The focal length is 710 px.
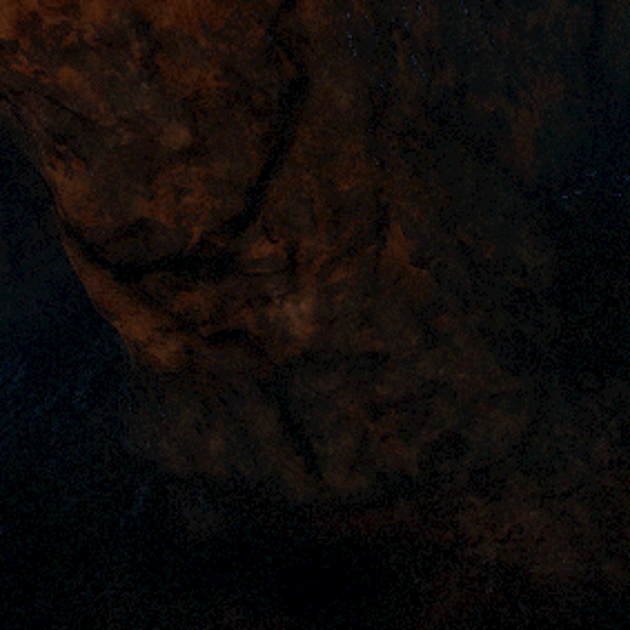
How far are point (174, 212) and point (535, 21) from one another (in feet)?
9.99

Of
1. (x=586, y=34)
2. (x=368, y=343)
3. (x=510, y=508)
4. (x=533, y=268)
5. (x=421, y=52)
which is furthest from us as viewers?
(x=586, y=34)

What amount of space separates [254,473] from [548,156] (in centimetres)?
256

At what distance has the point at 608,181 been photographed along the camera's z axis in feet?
13.4

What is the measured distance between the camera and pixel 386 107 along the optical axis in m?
3.27

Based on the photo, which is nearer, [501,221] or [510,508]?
[510,508]

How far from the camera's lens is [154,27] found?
2.47m

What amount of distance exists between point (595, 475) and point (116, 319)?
1983 millimetres

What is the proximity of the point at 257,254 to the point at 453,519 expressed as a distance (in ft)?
4.29

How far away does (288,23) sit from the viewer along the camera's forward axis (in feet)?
8.87

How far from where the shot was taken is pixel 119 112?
2.56 meters

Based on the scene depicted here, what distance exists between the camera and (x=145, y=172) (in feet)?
8.66

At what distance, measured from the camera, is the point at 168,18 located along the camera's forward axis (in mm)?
2467

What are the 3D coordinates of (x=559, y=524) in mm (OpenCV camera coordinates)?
(938, 794, 2587)

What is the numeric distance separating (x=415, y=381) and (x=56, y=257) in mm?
3152

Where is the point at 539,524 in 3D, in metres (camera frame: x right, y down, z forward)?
(0.87, 0.80, 2.63)

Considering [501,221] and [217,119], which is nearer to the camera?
[217,119]

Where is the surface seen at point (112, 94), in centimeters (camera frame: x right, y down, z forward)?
(-65, -74, 253)

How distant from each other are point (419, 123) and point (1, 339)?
11.5ft

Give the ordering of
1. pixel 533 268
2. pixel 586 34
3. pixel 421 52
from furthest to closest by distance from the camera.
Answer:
pixel 586 34 → pixel 421 52 → pixel 533 268

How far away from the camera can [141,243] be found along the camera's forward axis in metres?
2.69

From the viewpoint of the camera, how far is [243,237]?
269 cm

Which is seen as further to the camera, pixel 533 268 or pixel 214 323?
pixel 533 268
